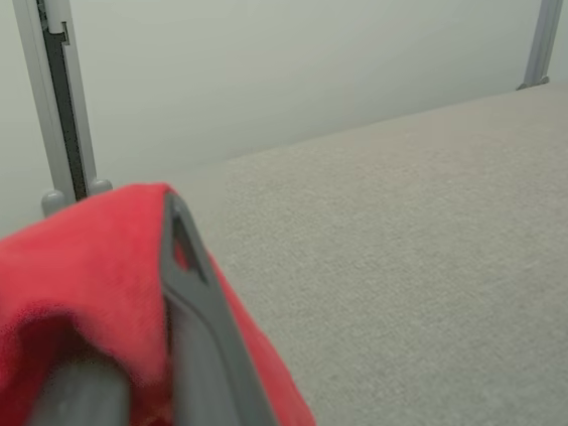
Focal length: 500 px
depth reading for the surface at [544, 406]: 11.8 in
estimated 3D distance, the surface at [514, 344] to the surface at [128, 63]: 24.1 in
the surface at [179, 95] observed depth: 31.1 in
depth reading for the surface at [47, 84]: 25.8 in
